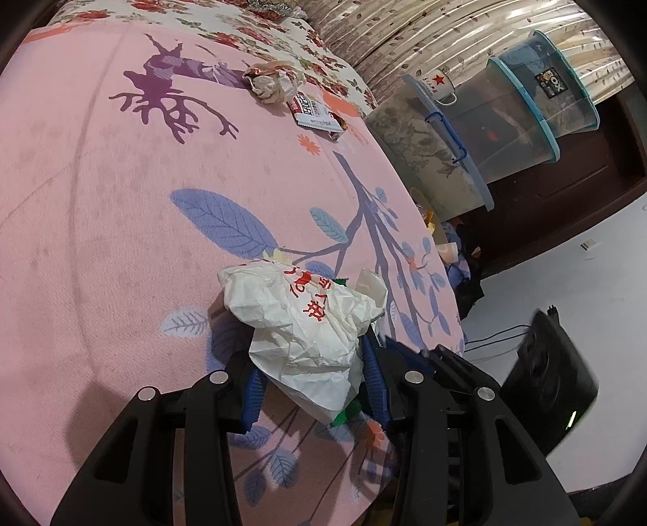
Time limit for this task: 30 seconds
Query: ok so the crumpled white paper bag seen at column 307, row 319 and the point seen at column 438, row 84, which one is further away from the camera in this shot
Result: point seen at column 438, row 84
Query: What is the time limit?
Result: 30 seconds
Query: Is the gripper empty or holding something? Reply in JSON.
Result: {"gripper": "holding something"}
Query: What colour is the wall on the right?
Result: The wall is white.
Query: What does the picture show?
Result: A black gripper holds a crumpled white wrapper with red writing over a pink cloth printed with leaves and branches, with clear plastic tubs and a curtain behind.
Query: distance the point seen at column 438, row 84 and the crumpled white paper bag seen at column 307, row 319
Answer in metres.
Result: 0.761
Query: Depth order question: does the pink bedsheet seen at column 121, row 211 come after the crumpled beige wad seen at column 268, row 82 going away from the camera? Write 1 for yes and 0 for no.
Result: 0
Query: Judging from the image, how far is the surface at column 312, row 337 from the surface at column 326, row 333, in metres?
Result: 0.006
